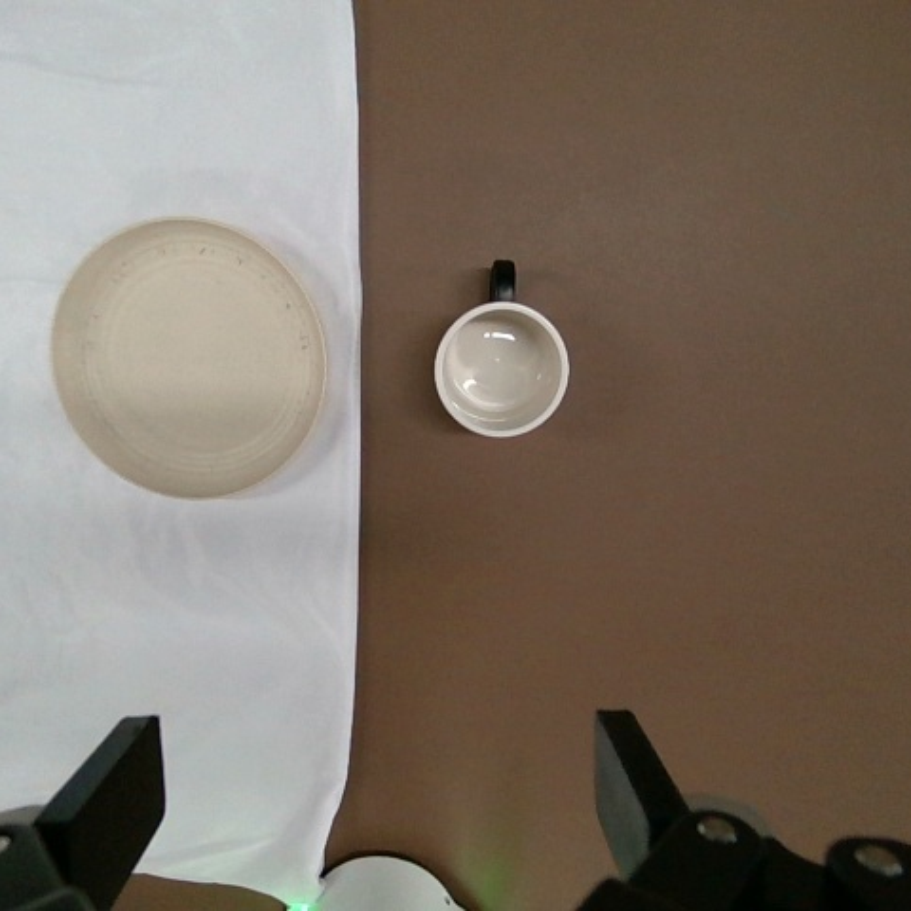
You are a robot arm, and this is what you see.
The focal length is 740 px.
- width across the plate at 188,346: 0.22 m
